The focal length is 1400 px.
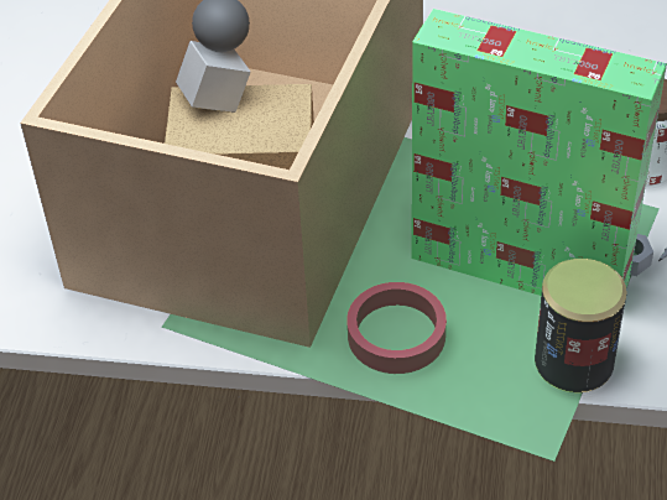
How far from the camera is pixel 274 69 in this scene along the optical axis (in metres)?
1.610

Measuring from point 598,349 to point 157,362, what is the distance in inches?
16.25

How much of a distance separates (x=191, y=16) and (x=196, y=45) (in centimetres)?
13.7

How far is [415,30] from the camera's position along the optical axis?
58.09 inches

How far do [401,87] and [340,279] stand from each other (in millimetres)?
223

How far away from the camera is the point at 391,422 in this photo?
6.744 ft

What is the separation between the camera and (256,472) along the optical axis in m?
2.006

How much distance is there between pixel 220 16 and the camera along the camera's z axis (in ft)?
4.513

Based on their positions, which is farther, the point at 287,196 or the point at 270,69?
the point at 270,69

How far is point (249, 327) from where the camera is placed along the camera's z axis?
1.346 metres

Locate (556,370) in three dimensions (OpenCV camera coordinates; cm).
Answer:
(20.3, 11.0, 127.1)

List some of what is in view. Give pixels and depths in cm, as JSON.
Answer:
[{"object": "can", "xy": [579, 324], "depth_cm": 121.4}, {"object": "ball", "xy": [220, 22], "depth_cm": 137.6}]

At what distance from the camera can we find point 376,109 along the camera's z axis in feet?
4.555

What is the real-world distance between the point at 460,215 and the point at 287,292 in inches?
7.30

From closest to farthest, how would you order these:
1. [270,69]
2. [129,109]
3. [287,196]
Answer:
[287,196]
[129,109]
[270,69]

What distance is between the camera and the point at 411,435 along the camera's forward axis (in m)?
2.039

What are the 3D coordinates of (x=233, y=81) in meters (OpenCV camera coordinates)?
(-0.100, -0.169, 1.404)
